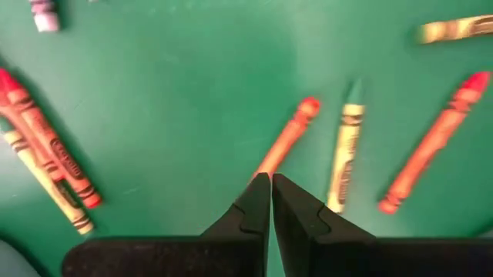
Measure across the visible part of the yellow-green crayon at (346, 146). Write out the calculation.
Physical size ≈ 1.1 cm
Endpoints: (336, 144), (355, 148)
Apparent size = √((355 - 336)² + (148 - 144)²) = 19 px
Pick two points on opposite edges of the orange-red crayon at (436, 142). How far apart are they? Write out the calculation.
Physical size ≈ 1.1 cm
Endpoints: (426, 134), (443, 147)
Apparent size = √((443 - 426)² + (147 - 134)²) = 21 px
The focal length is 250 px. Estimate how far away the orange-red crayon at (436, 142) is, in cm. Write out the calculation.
Depth = focal length · physical size / apparent size = 250 · 1.1 / 21 = 13.1 cm
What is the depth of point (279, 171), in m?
0.15
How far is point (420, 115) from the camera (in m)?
0.14
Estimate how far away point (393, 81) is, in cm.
12.9
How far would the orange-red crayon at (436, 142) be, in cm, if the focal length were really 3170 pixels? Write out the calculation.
Depth = focal length · physical size / apparent size = 3170 · 1.1 / 21 = 166.0 cm
